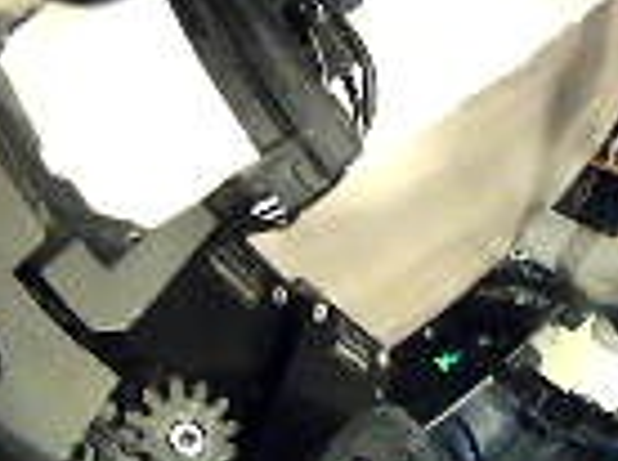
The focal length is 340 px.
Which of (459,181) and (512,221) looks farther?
(512,221)

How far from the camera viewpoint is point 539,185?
38.6 centimetres

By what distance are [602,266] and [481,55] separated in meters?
0.48

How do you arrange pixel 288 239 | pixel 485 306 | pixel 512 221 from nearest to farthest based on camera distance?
pixel 288 239
pixel 512 221
pixel 485 306

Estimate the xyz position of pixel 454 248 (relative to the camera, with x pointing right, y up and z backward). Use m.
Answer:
(0.139, -0.026, -0.342)

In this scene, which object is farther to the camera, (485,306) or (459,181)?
(485,306)

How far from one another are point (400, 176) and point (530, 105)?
0.17 m

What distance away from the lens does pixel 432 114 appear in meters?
0.18

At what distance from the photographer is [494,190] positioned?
32.0 centimetres

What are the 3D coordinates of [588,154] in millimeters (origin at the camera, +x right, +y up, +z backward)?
(459, 71, -461)

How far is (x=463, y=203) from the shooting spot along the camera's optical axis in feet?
0.98

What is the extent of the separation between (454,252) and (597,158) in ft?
8.80

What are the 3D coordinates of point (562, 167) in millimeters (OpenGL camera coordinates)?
(343, 49, -403)

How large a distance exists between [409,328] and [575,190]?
2281 mm

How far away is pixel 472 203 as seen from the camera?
1.014 ft

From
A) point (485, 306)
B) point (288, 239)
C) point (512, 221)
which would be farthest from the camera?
point (485, 306)

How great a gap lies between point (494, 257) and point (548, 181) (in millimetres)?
123

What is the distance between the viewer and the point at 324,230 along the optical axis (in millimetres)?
230

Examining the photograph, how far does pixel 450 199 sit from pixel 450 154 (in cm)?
4.9

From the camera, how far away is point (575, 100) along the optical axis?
0.33 meters

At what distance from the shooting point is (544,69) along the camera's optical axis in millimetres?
251

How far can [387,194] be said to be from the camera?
238 millimetres
